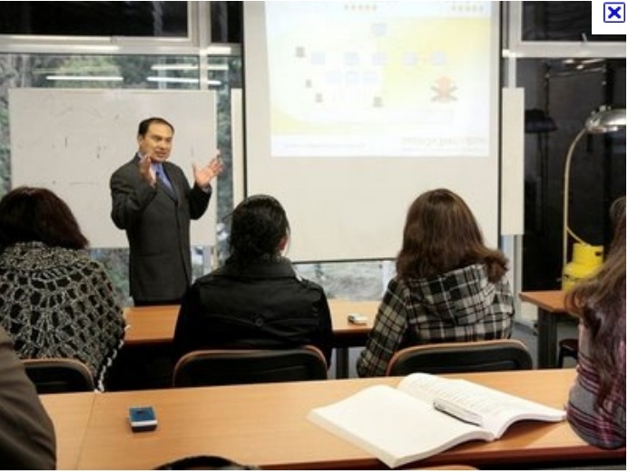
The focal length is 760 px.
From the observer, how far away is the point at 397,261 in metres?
2.51

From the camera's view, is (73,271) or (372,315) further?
(372,315)

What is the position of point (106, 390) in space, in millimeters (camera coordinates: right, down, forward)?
(-863, 644, 3145)

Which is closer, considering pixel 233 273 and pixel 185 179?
pixel 233 273

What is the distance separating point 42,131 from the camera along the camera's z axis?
4688 millimetres

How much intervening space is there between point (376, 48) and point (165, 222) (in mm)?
1900

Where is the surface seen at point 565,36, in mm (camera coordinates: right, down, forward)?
(1838, -1460, 5512)

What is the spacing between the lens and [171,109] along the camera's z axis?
4832 millimetres

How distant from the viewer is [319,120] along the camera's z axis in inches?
194

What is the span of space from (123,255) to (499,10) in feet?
9.88

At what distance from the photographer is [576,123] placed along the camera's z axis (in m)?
5.82

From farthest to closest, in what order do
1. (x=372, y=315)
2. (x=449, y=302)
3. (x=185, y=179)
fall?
(x=185, y=179)
(x=372, y=315)
(x=449, y=302)

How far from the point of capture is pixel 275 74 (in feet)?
15.9

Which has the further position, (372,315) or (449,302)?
(372,315)

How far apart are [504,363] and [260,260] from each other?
83cm

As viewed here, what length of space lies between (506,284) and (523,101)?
9.59 feet

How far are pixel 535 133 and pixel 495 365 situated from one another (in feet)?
12.2

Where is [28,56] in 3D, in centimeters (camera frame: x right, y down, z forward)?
(-184, -116, 488)

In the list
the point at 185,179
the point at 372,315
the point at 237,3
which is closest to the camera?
the point at 372,315

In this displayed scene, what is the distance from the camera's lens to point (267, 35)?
479 centimetres

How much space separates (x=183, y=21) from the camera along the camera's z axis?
507cm

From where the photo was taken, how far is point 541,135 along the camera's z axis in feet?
18.8

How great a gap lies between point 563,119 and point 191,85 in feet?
9.29
